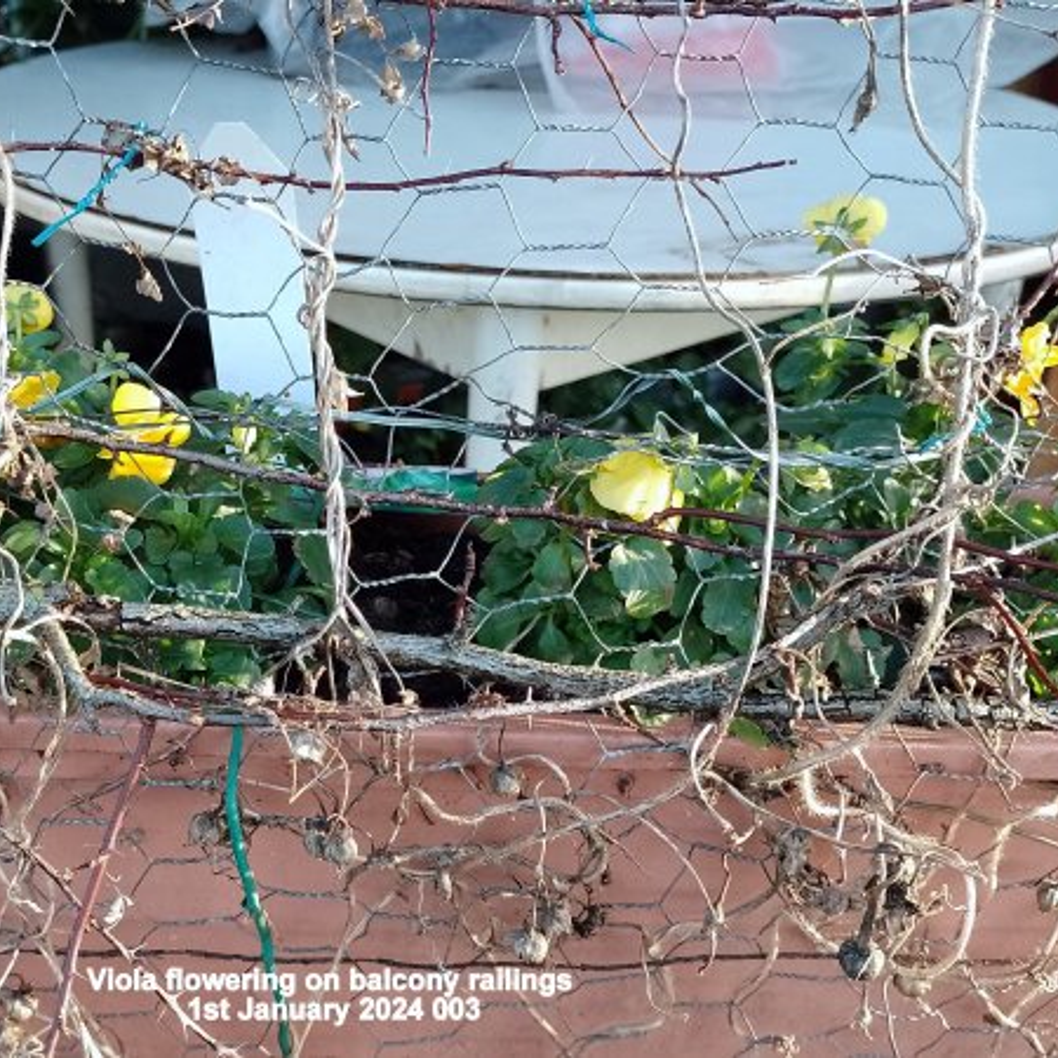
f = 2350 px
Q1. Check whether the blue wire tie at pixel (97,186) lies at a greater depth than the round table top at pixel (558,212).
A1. nope

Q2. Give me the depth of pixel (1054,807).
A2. Looks like 86.4 cm.

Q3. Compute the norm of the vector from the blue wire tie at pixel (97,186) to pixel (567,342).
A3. Around 37.1 cm, point to point.

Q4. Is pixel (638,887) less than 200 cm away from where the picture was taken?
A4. yep

